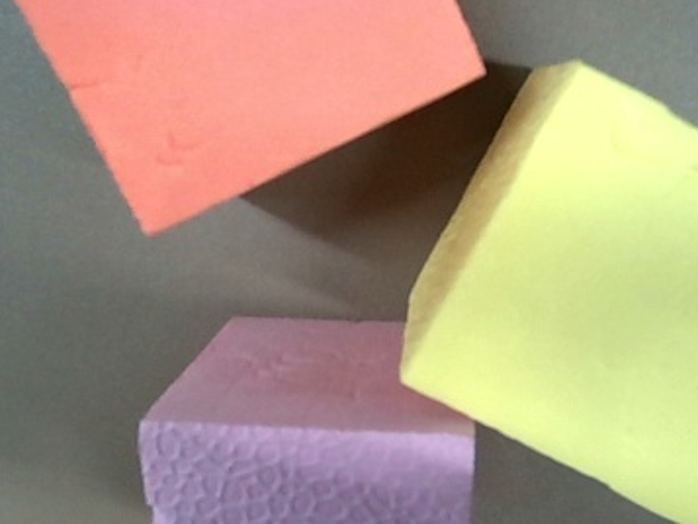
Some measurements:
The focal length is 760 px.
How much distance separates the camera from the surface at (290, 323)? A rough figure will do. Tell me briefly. 19 centimeters or so.
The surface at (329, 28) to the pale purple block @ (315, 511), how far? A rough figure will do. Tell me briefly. Just about 8 centimeters.
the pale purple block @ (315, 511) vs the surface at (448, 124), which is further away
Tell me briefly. The surface at (448, 124) is further away.
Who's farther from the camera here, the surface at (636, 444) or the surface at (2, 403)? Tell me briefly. The surface at (2, 403) is the more distant one.
